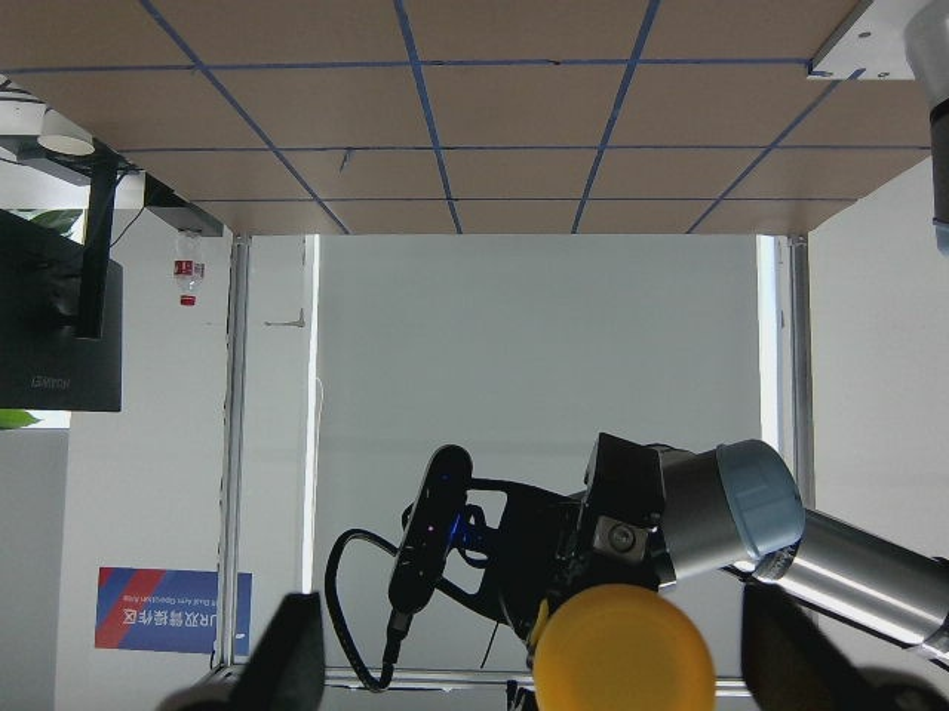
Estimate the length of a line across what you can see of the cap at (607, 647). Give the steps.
True size ≈ 4.6 cm
Edges: (537, 647), (706, 647)
Size in pixels = 706 - 537 = 169 px
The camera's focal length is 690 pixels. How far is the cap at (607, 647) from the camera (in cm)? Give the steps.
Distance from the camera = focal length * true size / size in pixels = 690 * 4.6 / 169 = 18.8 cm
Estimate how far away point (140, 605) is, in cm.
255.0
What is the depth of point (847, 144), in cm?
97.6
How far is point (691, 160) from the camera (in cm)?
104.0
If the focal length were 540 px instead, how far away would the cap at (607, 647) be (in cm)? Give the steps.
Distance from the camera = focal length * true size / size in pixels = 540 * 4.6 / 169 = 14.7 cm
